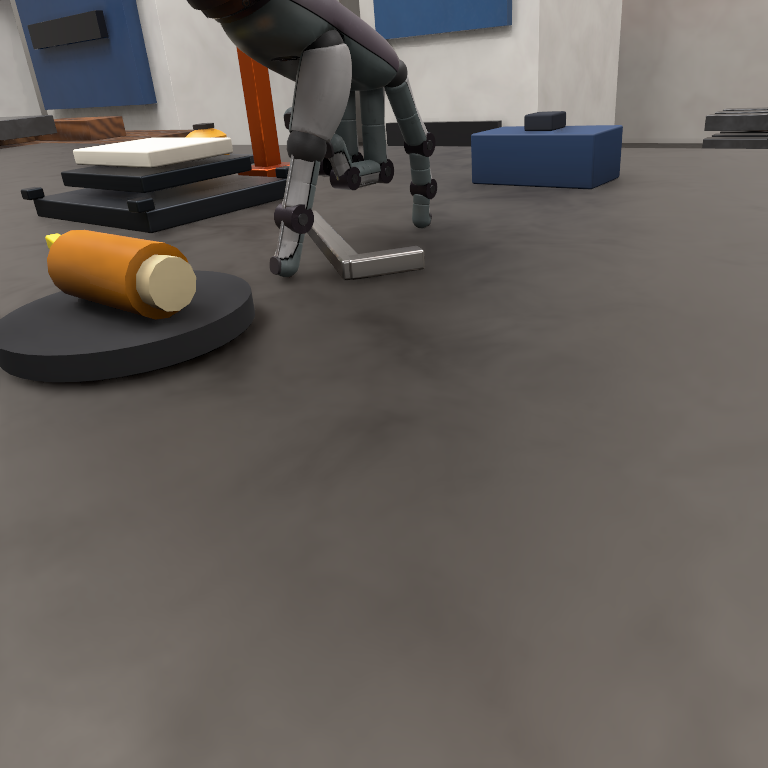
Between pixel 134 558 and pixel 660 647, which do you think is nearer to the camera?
pixel 660 647

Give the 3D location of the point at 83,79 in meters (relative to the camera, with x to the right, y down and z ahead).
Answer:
(-1.909, -1.935, 4.267)

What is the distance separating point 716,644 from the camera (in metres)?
0.135

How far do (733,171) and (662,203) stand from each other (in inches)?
5.77

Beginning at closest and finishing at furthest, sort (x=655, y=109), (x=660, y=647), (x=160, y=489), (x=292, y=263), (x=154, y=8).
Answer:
(x=660, y=647)
(x=160, y=489)
(x=292, y=263)
(x=154, y=8)
(x=655, y=109)

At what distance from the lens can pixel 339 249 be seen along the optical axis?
0.401m

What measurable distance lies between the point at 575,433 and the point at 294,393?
0.343ft

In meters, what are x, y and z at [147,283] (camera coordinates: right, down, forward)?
(-0.100, -0.042, 0.283)

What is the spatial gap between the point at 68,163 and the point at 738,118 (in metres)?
2.599

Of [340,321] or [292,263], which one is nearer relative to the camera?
[340,321]

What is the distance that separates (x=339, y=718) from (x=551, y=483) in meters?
0.091

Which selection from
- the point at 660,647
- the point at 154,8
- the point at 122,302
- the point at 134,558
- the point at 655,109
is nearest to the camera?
the point at 660,647

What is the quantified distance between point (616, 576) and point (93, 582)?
126 mm

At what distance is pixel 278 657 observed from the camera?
0.141 m

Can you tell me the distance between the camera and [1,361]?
292 mm

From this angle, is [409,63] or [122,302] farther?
[409,63]

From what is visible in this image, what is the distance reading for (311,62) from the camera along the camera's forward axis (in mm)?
362

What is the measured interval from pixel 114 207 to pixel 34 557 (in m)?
0.459

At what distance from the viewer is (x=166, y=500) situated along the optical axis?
197 millimetres

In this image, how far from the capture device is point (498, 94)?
4.176 metres

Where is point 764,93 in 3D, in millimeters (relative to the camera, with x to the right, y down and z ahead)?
(3479, -2656, 6140)

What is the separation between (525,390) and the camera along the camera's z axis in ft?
0.794

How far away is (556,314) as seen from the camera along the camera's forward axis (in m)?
0.309
